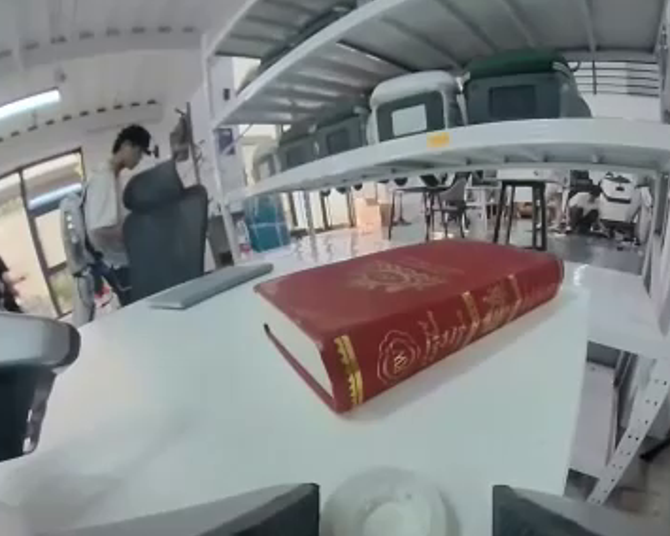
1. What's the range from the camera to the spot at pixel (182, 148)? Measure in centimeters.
191.8 centimeters
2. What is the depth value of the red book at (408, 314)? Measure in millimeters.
172 millimeters
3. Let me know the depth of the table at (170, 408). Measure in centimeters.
20.0 centimeters
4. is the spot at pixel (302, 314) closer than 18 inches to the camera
yes
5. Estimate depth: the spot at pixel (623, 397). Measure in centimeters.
71.3 centimeters
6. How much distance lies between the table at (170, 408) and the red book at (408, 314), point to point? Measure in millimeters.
196 millimeters
